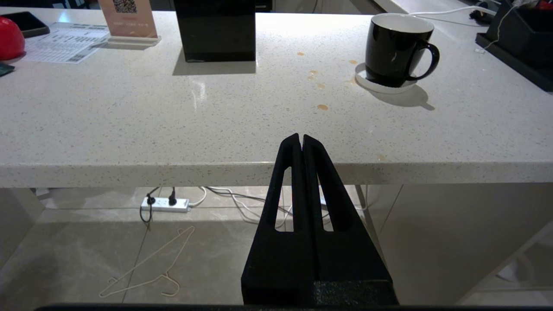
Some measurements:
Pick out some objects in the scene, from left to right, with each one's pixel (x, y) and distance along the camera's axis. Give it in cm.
1. black smartphone: [30, 26]; 63.2 cm
2. white paper receipt: [66, 42]; 59.6 cm
3. white power strip: [161, 204]; 130.1 cm
4. black box: [211, 30]; 49.9 cm
5. white coaster: [360, 77]; 48.5 cm
6. black mug: [396, 43]; 41.9 cm
7. black box: [526, 34]; 52.0 cm
8. black tray: [542, 77]; 48.7 cm

